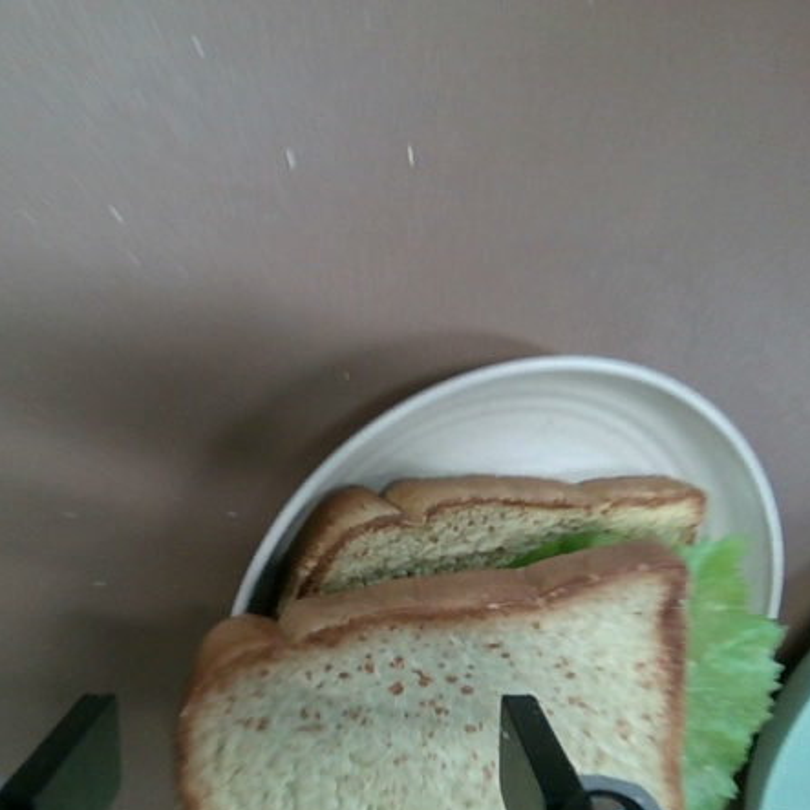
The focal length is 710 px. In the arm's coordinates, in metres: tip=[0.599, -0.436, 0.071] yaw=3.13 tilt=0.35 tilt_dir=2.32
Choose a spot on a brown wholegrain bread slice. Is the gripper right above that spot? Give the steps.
Brown wholegrain bread slice: pixel (339, 723)
Spot straight below the gripper: (291, 647)
Gap right in the image ≈ 0.011 m
Gap up in the image ≈ -0.023 m
Image right, in the arm's axes = (cos(yaw), sin(yaw)) = (cos(3.13), sin(3.13)) = (-1.000, 0.012)
Image up, in the arm's axes = (-sin(yaw), cos(yaw)) = (-0.012, -1.000)
Move = gap right * image right + gap up * image up = 0.011 * (-1.000, 0.012) + (-0.023) * (-0.012, -1.000) = (-0.011, 0.023) m
Goal = tip + move = (0.599, -0.436) + (-0.011, 0.023) = (0.588, -0.413) m
Distance to move = sqrt((-0.011)^2 + 0.023^2) = 0.025 m
Lined up (within 0.02 m)? 0.025 >= 0.02, so no
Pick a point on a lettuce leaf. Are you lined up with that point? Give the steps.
Lettuce leaf: pixel (734, 671)
Spot straight below the gripper: (291, 647)
Gap right in the image ≈ 0.153 m
Gap up in the image ≈ -0.044 m
Image right, in the arm's axes = (cos(yaw), sin(yaw)) = (cos(3.13), sin(3.13)) = (-1.000, 0.012)
Image up, in the arm's axes = (-sin(yaw), cos(yaw)) = (-0.012, -1.000)
Move = gap right * image right + gap up * image up = 0.153 * (-1.000, 0.012) + (-0.044) * (-0.012, -1.000) = (-0.152, 0.046) m
Goal = tip + move = (0.599, -0.436) + (-0.152, 0.046) = (0.447, -0.390) m
Distance to move = sqrt((-0.152)^2 + 0.046^2) = 0.159 m
Lined up (within 0.02 m)? 0.159 >= 0.02, so no
